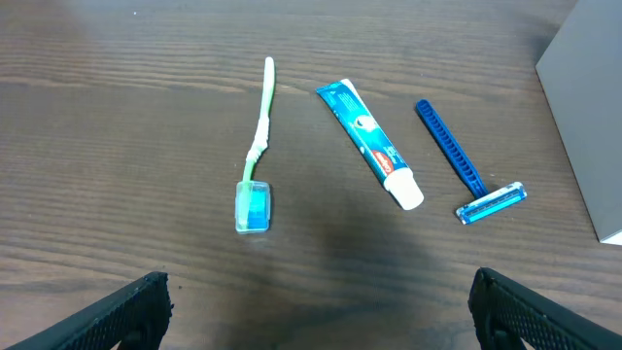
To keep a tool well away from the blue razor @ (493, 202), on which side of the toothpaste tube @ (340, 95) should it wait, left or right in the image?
left
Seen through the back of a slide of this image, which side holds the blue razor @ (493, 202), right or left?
left
